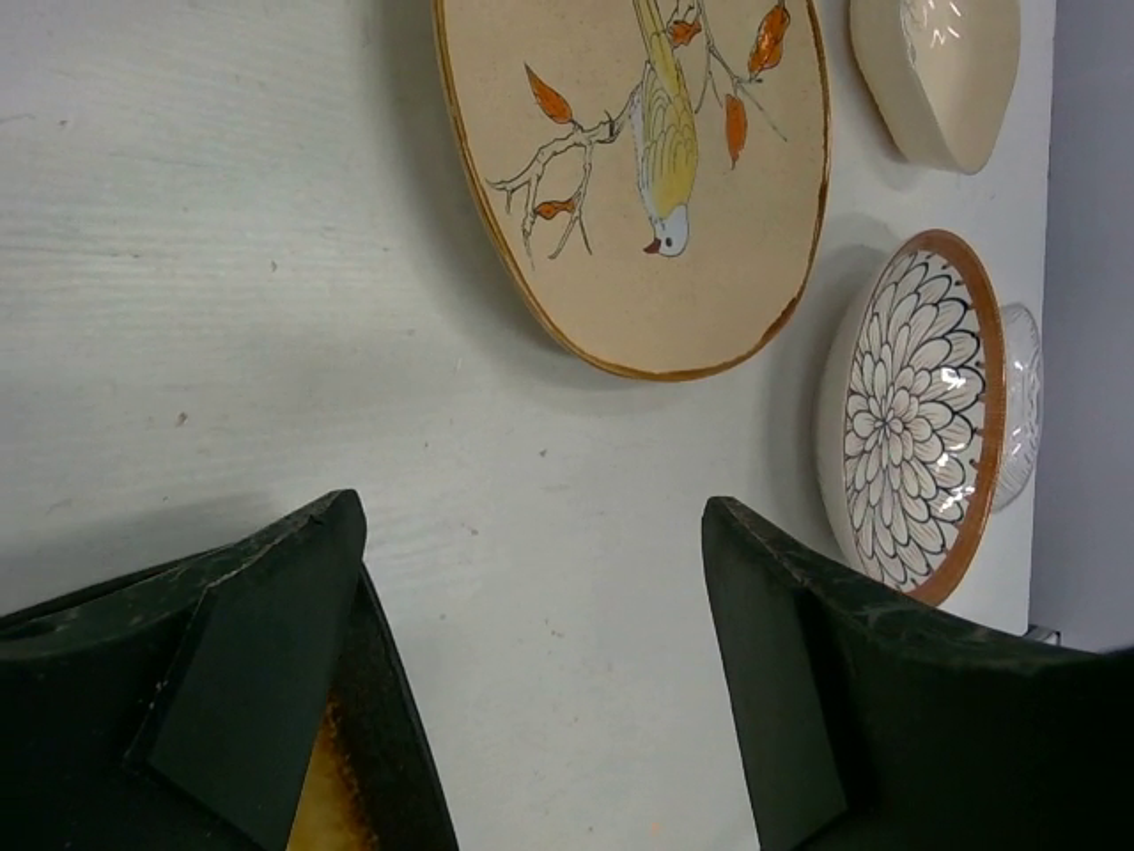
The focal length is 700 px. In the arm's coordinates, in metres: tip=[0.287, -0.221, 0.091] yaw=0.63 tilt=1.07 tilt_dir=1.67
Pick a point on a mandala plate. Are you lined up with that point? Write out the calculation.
Mandala plate: pixel (913, 417)
Going straight down, the gripper lands at: (372, 484)
Offset right in the picture ≈ 0.342 m
Offset up in the picture ≈ 0.018 m
Picture right, in the arm's axes = (cos(yaw), sin(yaw)) = (cos(0.63), sin(0.63)) = (0.808, 0.589)
Picture up, in the arm's axes = (-sin(yaw), cos(yaw)) = (-0.589, 0.808)
Move = offset right × picture right + offset up × picture up = 0.342 × (0.808, 0.589) + 0.018 × (-0.589, 0.808) = (0.266, 0.216) m
Target = tip + move = (0.287, -0.221) + (0.266, 0.216) = (0.553, -0.005) m
Distance to move = √(0.266² + 0.216²) = 0.343 m
Lined up (within 0.02 m)? 0.343 ≥ 0.02, so no
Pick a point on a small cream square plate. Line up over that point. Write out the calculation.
Small cream square plate: pixel (939, 73)
Going straight down, the gripper lands at: (372, 484)
Offset right in the picture ≈ 0.348 m
Offset up in the picture ≈ 0.220 m
Picture right, in the arm's axes = (cos(yaw), sin(yaw)) = (cos(0.63), sin(0.63)) = (0.808, 0.589)
Picture up, in the arm's axes = (-sin(yaw), cos(yaw)) = (-0.589, 0.808)
Move = offset right × picture right + offset up × picture up = 0.348 × (0.808, 0.589) + 0.220 × (-0.589, 0.808) = (0.152, 0.383) m
Target = tip + move = (0.287, -0.221) + (0.152, 0.383) = (0.439, 0.162) m
Distance to move = √(0.152² + 0.383²) = 0.412 m
Lined up to begin with (within 0.02 m)? 0.412 ≥ 0.02, so no
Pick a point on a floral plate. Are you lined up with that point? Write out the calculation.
Floral plate: pixel (647, 178)
Going straight down, the gripper lands at: (372, 484)
Offset right in the picture ≈ 0.102 m
Offset up in the picture ≈ 0.106 m
Picture right, in the arm's axes = (cos(yaw), sin(yaw)) = (cos(0.63), sin(0.63)) = (0.808, 0.589)
Picture up, in the arm's axes = (-sin(yaw), cos(yaw)) = (-0.589, 0.808)
Move = offset right × picture right + offset up × picture up = 0.102 × (0.808, 0.589) + 0.106 × (-0.589, 0.808) = (0.020, 0.146) m
Target = tip + move = (0.287, -0.221) + (0.020, 0.146) = (0.307, -0.075) m
Distance to move = √(0.020² + 0.146²) = 0.147 m
Lined up (within 0.02 m)? 0.147 ≥ 0.02, so no
